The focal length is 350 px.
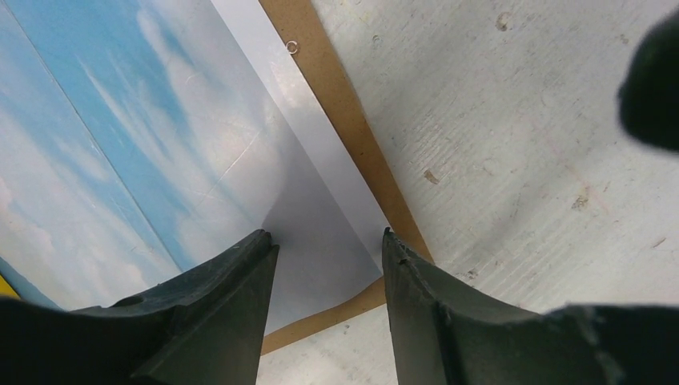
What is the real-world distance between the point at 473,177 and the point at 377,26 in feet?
0.23

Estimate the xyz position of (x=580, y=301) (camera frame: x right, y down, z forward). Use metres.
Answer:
(0.116, 0.050, 0.164)

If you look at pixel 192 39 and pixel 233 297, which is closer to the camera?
pixel 233 297

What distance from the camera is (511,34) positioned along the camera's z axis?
0.13 m

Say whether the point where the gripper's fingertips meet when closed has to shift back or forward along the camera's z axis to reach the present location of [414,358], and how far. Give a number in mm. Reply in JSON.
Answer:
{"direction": "back", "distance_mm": 71}

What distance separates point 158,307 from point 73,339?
0.02 m

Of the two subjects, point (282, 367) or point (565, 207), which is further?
point (282, 367)

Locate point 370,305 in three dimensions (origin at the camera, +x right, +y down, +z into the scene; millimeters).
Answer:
(16, 52, 166)

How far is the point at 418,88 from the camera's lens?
13.4 centimetres

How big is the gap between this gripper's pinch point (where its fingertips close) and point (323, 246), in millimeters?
8

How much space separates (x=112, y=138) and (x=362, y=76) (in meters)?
0.10

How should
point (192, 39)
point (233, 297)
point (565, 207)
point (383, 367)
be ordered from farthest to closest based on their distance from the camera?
point (383, 367)
point (565, 207)
point (192, 39)
point (233, 297)

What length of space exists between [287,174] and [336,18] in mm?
62

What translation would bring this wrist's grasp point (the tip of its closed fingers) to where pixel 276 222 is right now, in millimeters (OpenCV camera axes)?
(-21, -6, 2)

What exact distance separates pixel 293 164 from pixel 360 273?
59 mm

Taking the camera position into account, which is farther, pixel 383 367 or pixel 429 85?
pixel 383 367

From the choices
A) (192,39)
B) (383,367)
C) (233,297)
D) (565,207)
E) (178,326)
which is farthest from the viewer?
(383,367)

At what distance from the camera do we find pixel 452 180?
0.478 feet

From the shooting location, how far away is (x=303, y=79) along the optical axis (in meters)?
0.13

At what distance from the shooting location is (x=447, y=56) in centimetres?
13.0

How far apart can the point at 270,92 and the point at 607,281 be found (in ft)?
0.57

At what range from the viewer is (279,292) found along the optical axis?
164mm

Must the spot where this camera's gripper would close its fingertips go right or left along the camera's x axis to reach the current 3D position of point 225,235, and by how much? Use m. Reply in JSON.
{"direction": "left", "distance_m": 0.045}

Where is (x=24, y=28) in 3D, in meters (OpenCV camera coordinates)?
(-0.116, -0.062, 0.127)

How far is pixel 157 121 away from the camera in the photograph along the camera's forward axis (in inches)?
5.42

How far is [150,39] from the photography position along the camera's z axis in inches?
5.02

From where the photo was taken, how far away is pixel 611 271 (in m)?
0.16
